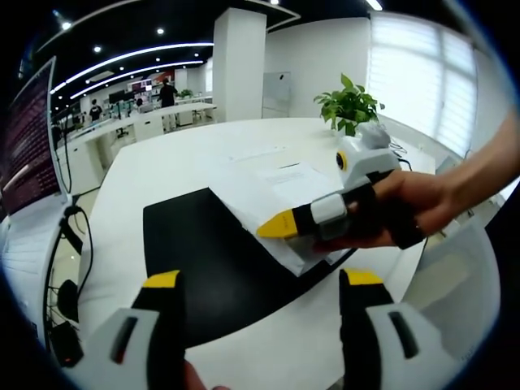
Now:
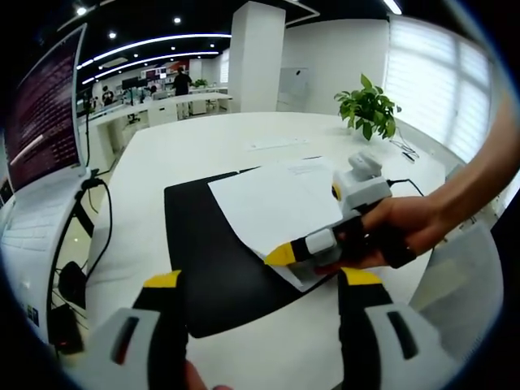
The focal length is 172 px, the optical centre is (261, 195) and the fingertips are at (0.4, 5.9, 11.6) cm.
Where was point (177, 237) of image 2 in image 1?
[156, 255]
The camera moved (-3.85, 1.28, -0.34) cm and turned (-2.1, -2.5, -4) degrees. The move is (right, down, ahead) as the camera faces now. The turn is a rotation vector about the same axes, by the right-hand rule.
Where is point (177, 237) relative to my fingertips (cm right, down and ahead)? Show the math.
In image 1: (156, 255)
Lens distortion: too large to triangulate
Estimated depth ≈ 25.4 cm
Right of the camera ≈ -14.0 cm
Down from the camera ≈ 7.0 cm
Offset = (right, down, depth) - fingertips = (-14.0, 7.0, 25.4) - (0.4, 5.9, 11.6) = (-14.4, 1.1, 13.8) cm
Between the fingers? no
